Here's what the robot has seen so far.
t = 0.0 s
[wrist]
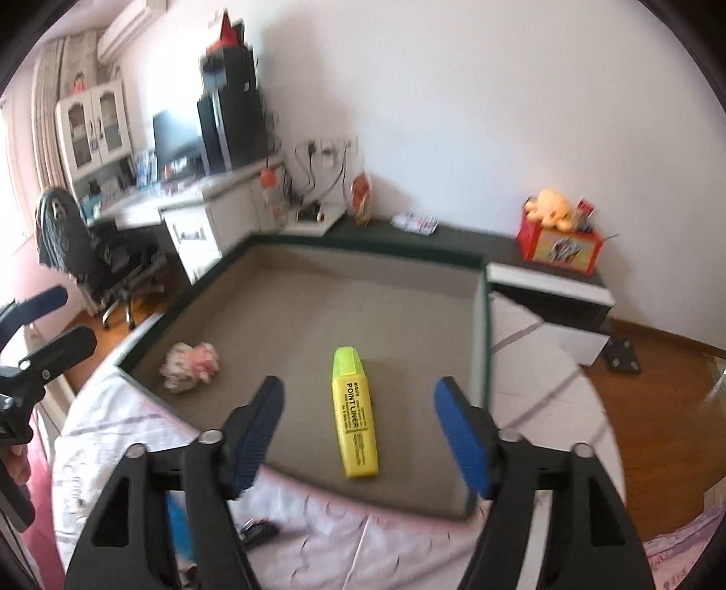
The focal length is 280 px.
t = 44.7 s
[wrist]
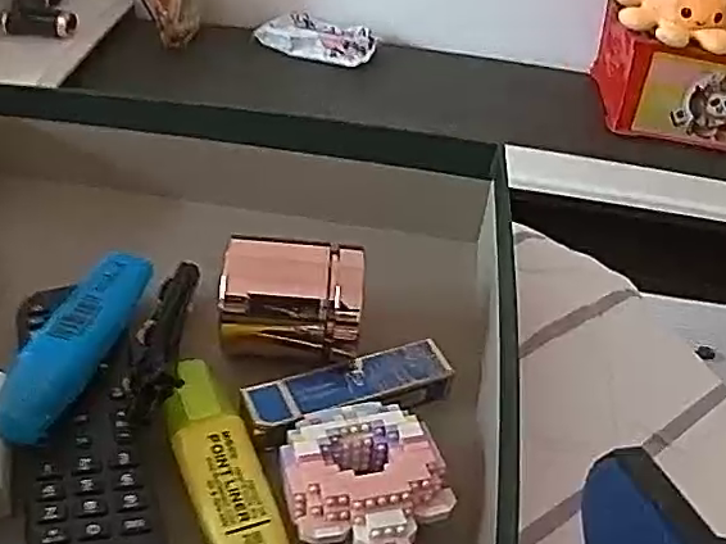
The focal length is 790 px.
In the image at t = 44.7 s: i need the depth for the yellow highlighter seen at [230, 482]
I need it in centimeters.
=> Somewhere near 24.9 cm.
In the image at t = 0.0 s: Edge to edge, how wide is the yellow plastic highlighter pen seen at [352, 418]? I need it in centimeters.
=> About 2.7 cm, judging by the image.
